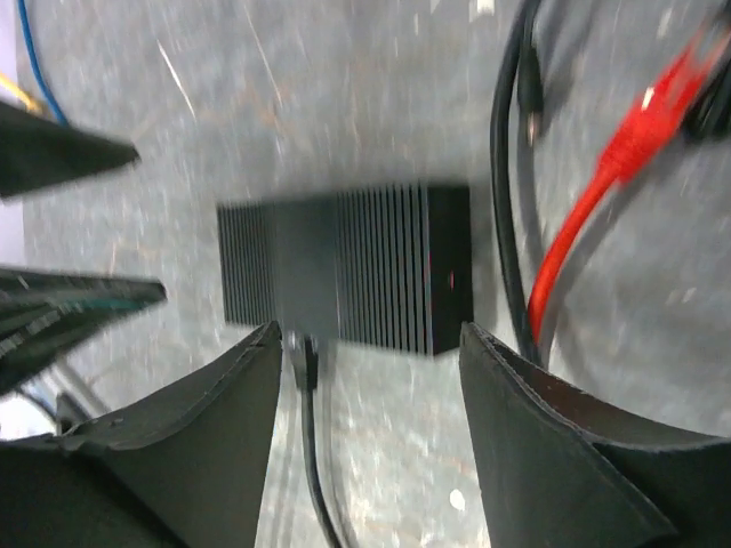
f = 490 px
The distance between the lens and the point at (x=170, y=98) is 343mm.
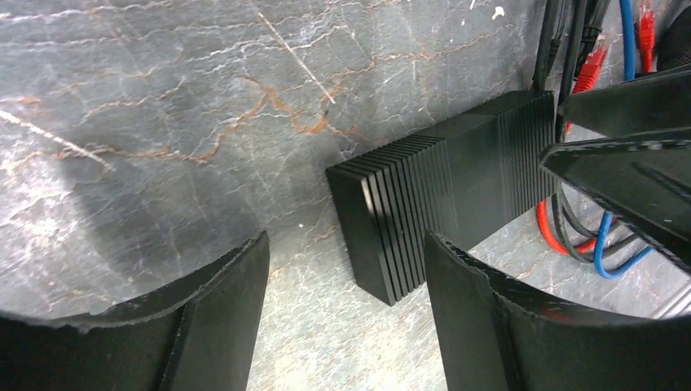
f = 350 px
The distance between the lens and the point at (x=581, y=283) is 337mm.
